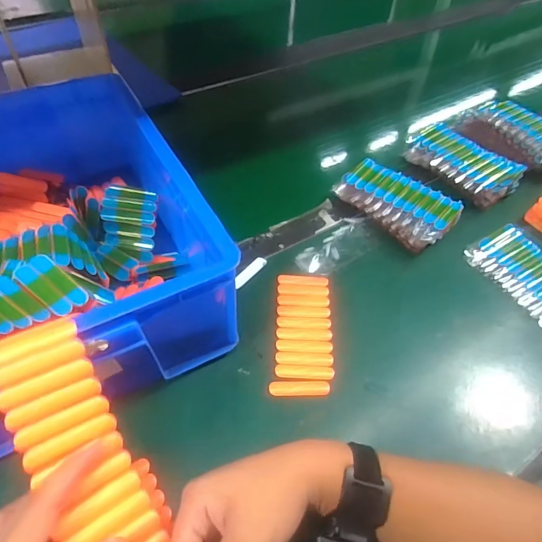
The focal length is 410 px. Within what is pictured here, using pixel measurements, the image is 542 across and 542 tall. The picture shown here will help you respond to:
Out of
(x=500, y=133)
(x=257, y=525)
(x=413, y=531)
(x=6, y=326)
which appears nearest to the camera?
(x=257, y=525)

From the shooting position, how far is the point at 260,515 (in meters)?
0.278

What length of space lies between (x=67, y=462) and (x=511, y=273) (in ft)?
1.721

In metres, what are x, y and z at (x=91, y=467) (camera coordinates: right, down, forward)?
(-0.131, 0.144, 0.301)

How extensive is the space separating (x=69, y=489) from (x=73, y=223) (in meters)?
0.283

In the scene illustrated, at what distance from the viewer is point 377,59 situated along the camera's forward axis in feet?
5.838

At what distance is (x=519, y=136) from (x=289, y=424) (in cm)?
58.6

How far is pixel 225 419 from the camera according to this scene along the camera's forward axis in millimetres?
424

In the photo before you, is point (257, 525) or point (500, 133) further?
point (500, 133)

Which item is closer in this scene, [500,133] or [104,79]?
[104,79]

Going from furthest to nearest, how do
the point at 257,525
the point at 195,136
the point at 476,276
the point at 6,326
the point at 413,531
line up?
the point at 195,136
the point at 476,276
the point at 413,531
the point at 6,326
the point at 257,525

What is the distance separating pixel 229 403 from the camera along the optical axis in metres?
0.430

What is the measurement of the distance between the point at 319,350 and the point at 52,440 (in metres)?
0.271

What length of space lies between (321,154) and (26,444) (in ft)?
5.362

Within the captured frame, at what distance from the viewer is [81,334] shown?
0.305 metres

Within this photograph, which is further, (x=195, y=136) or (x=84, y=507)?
(x=195, y=136)

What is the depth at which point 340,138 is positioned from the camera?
1.683 m

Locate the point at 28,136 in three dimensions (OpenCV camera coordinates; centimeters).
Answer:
(-33.3, -18.5, 56.5)

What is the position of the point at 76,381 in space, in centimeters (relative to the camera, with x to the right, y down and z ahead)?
(-14.2, 8.1, 30.0)

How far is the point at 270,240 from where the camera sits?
1.865 feet

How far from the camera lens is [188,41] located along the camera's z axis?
171.8 centimetres

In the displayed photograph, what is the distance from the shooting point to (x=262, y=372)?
444 millimetres

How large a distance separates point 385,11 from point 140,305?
76.29 inches
